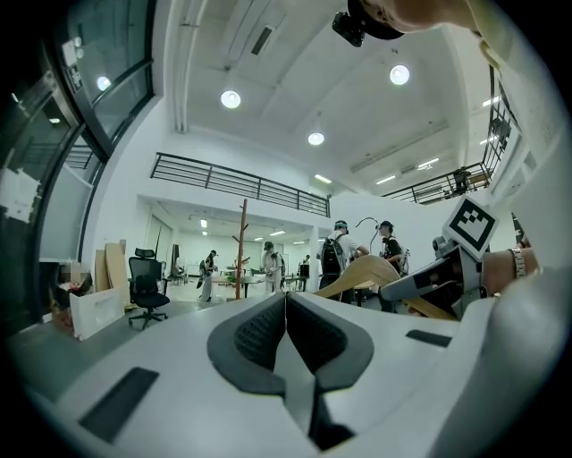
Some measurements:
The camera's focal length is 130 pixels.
**How much further from the camera does the surface at (314, 162) appear to be than the surface at (238, 205)?**
2.10m

**I need the actual distance from the surface at (314, 162) to the surface at (311, 131), not the on-screen one.**
1.46m

**Can you tell how far the surface at (268, 188) is from the camera?**
4.62m

